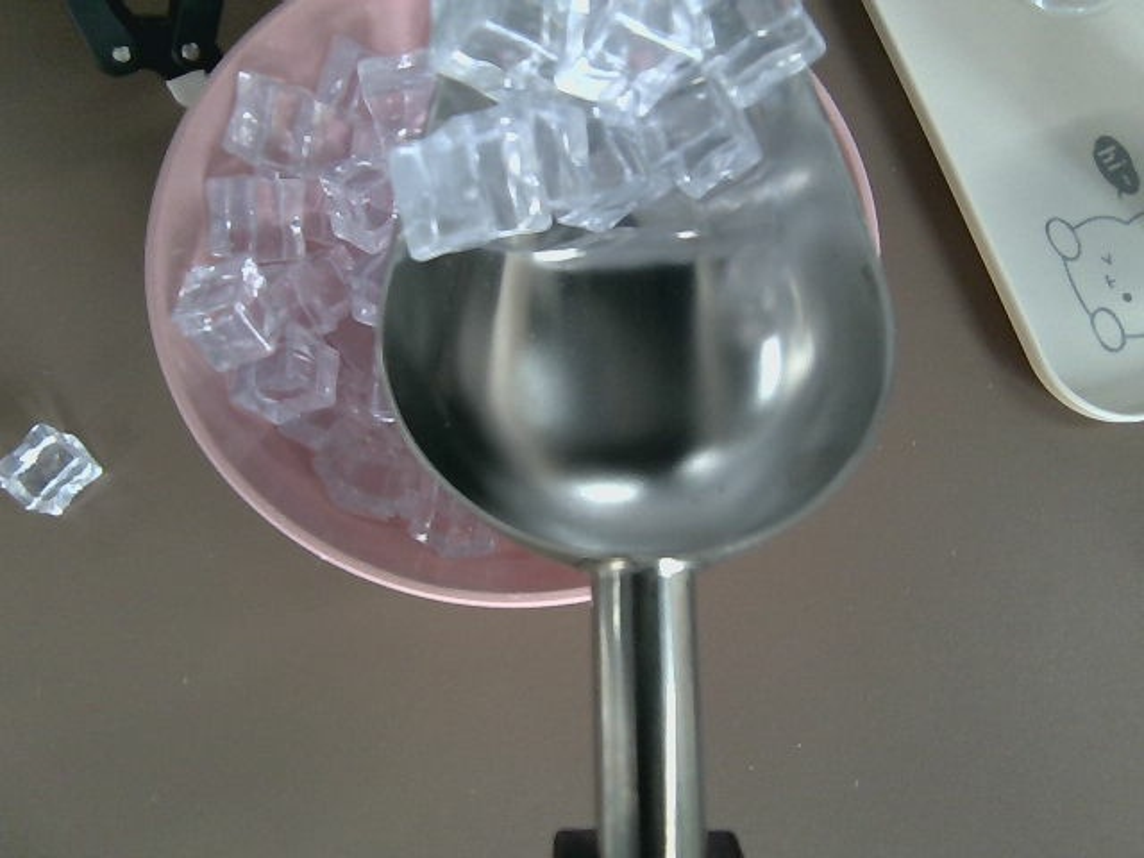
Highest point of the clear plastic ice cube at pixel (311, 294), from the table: 7cm
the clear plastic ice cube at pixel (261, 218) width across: 3cm
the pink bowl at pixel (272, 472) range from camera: 23cm
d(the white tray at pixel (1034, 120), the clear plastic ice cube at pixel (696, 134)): 28cm
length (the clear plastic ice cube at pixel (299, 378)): 3cm
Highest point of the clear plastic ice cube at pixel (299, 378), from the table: 7cm
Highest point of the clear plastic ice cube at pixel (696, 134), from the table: 18cm
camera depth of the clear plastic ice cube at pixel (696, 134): 15cm
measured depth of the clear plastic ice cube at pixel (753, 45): 15cm
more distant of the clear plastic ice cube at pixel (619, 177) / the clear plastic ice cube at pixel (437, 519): The clear plastic ice cube at pixel (437, 519)
